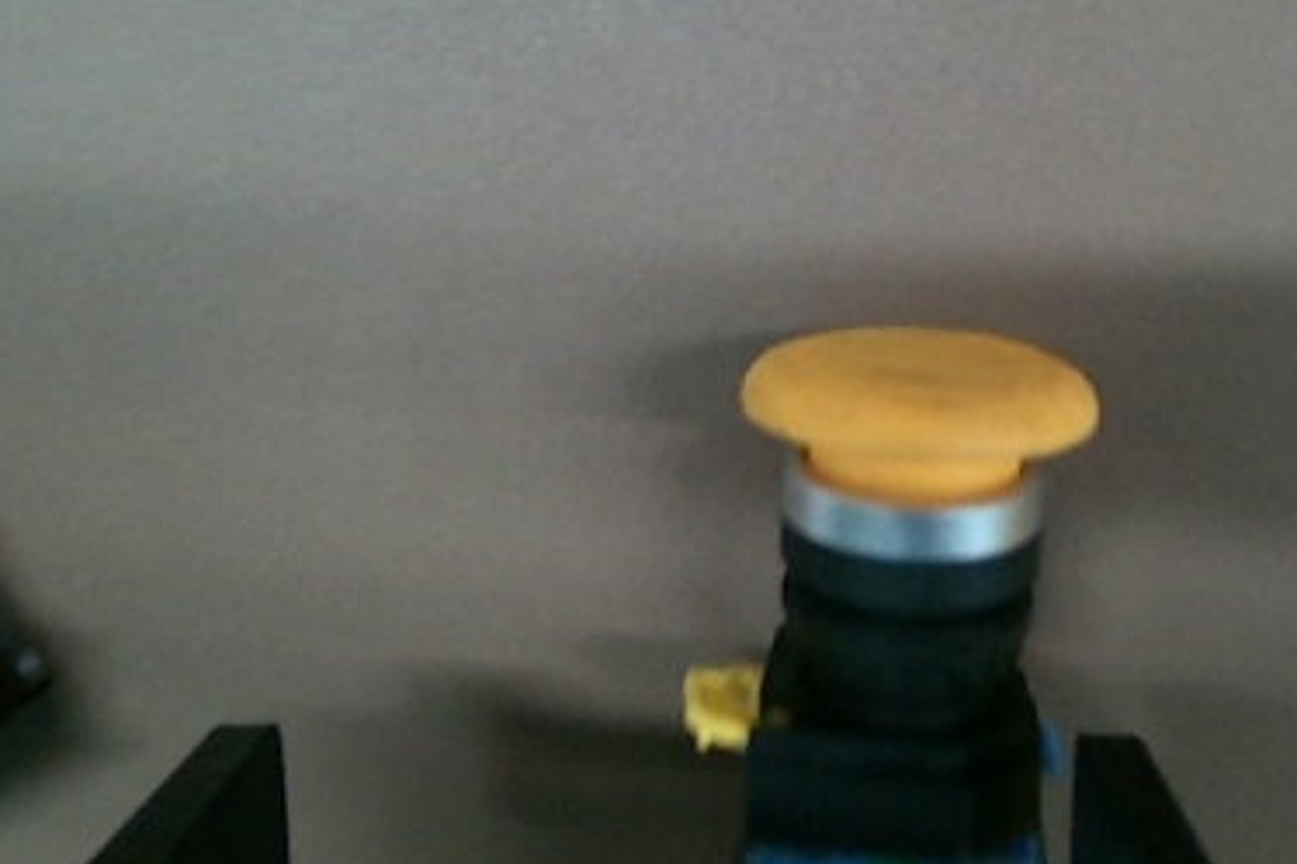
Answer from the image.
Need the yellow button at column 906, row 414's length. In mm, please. 36mm, roughly.
